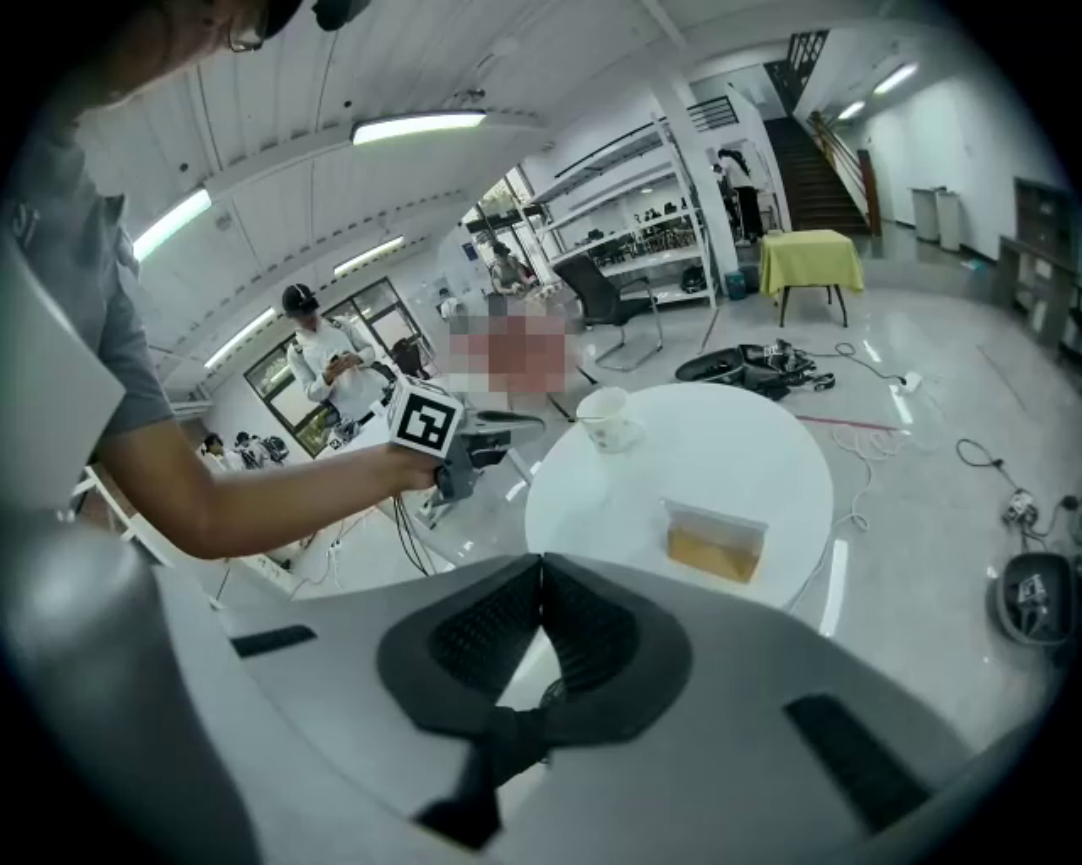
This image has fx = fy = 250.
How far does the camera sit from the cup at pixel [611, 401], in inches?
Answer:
The cup at pixel [611, 401] sits about 18.3 inches away.
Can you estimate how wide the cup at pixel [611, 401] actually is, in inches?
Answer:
Best guess: 3.0 inches.
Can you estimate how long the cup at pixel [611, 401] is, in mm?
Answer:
Maybe 120 millimeters.
